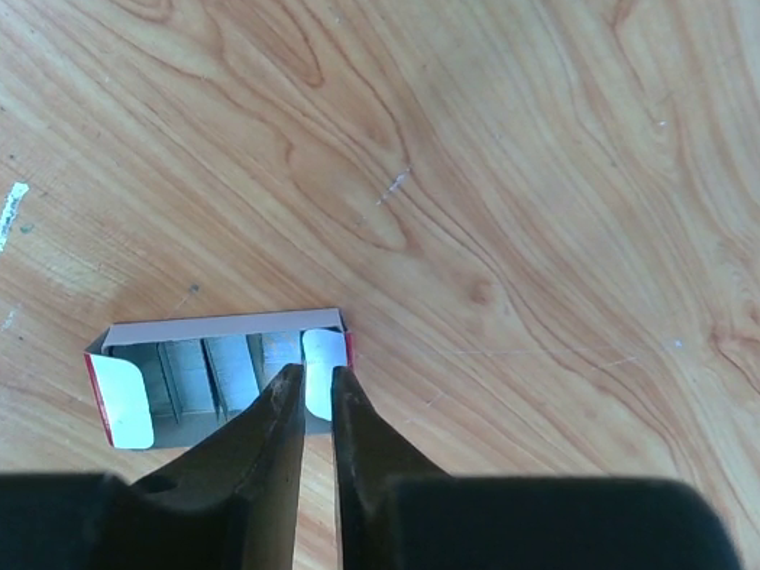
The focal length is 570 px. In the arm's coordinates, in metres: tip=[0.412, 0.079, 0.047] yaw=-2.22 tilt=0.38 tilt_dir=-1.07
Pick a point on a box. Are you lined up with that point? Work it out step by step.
Box: at (170, 379)
Where the gripper would land: (309, 337)
Offset right in the picture ≈ -0.042 m
Offset up in the picture ≈ -0.011 m
Picture right, in the arm's axes = (cos(yaw), sin(yaw)) = (cos(-2.22), sin(-2.22)) = (-0.605, -0.797)
Picture up, in the arm's axes = (-sin(yaw), cos(yaw)) = (0.797, -0.605)
Move = offset right * picture right + offset up * picture up = -0.042 * (-0.605, -0.797) + (-0.011) * (0.797, -0.605) = (0.017, 0.040) m
Goal = tip + move = (0.412, 0.079) + (0.017, 0.040) = (0.429, 0.119) m
Length of the move = sqrt(0.017^2 + 0.040^2) = 0.043 m
Lined up (within 0.02 m)? 0.043 >= 0.02, so no
